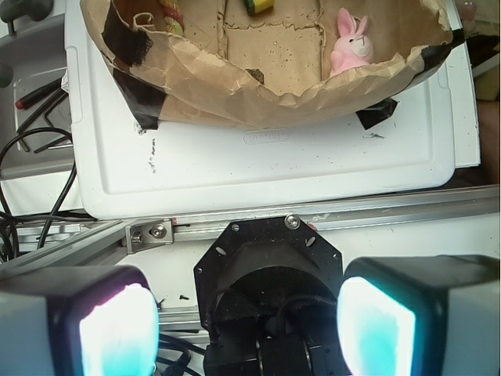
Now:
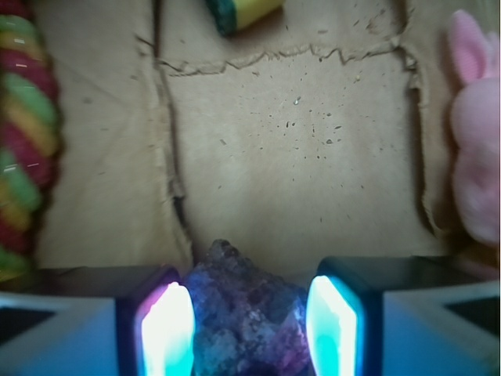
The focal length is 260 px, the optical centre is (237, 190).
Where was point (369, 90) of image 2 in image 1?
[304, 41]
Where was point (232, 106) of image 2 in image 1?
[250, 42]
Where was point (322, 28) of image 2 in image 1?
[288, 15]
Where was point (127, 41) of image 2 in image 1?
[212, 13]
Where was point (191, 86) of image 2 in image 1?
[235, 33]
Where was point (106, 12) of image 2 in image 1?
[205, 0]
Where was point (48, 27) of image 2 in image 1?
[181, 2]
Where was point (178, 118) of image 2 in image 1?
[228, 45]
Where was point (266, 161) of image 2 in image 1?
[261, 65]
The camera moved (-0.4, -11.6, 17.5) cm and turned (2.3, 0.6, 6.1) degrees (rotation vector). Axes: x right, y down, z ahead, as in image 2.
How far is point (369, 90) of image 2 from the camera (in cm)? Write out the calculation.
Same point in image 1: (304, 41)
Lens distortion: small
With the camera's turn undone = (304, 41) rotated by (-2.3, -0.6, -6.1) degrees = (284, 49)
Shift in x = 284 − 369 = -85 px
Pixels from centre = 284 − 237 = 47 px
Depth = (focal length × move right − pixels from centre × move ahead) ÷ shift = (260 × (-0.4) − 47 × 17.5) ÷ (-85) = (-104 − 822.5) ÷ (-85) = -926.5 ÷ (-85) = 10.9 cm
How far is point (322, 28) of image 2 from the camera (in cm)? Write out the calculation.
Same point in image 1: (288, 15)
Lens distortion: too large to triangulate
Estimated depth ≈ 10.8 cm
